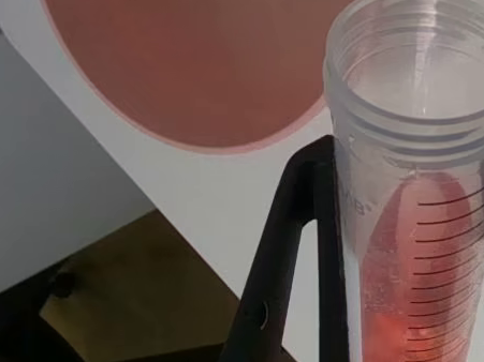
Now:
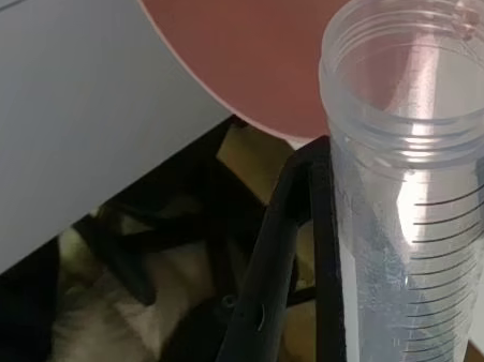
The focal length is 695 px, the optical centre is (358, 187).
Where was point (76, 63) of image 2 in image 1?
out of view
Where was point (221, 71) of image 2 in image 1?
[134, 91]
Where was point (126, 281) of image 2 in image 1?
out of view
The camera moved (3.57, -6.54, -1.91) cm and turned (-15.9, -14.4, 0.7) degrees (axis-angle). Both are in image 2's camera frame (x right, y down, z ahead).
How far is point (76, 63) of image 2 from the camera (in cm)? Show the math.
Match in image 1: out of view, so can't triangulate
Depth by eye ≈ 49.9 cm
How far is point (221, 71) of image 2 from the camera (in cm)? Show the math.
Match in image 1: (134, 91)
Lens distortion: small
Without the rotation = (134, 91) rotated by (15.9, 14.4, -0.7) degrees = (305, -108)
Parallax in y = -108 - 71 = -179 px
Pixels from centre = -108 - 187 = -295 px
Depth = (focal length × move down - pixels from centre × move ahead) / parallax = (695 × (-6.54) - (-295) × (-1.91)) / (-179) = (-4545.3 - 563.45) / (-179) = -5108.75 / (-179) = 28.5 cm
